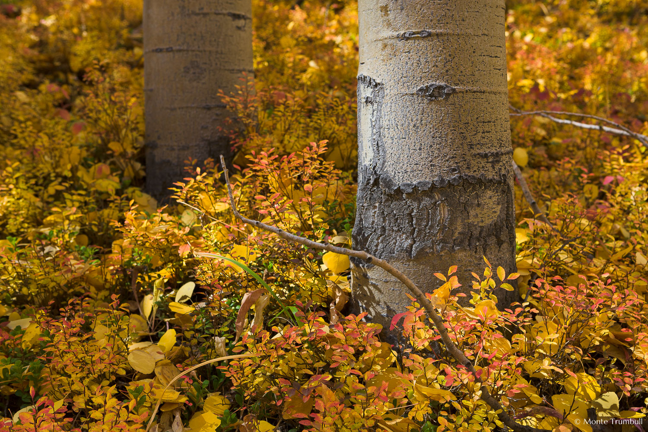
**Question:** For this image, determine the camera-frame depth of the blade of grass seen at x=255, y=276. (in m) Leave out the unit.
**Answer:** 0.867

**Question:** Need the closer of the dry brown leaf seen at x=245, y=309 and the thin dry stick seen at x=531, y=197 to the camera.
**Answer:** dry brown leaf

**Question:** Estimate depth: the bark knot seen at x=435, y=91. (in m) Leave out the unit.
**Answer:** 0.877

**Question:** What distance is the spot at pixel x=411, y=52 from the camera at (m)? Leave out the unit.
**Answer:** 0.881

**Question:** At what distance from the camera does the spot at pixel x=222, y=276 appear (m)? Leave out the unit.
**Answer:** 0.991

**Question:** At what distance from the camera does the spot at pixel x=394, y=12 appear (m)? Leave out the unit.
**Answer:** 0.882

